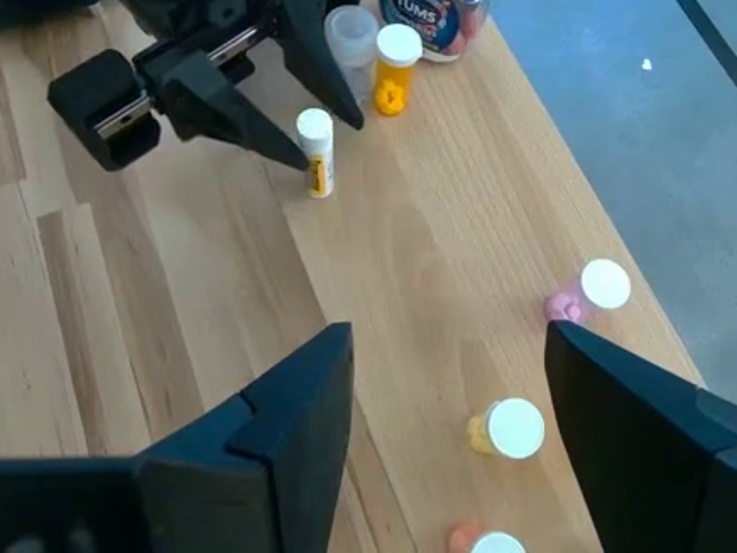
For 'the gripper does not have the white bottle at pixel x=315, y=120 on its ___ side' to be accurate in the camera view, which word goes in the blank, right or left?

right

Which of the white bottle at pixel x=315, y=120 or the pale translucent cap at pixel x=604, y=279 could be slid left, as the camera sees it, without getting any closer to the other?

the white bottle

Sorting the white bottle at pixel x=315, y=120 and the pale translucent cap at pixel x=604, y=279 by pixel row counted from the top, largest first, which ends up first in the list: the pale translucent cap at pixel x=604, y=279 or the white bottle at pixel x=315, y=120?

the pale translucent cap

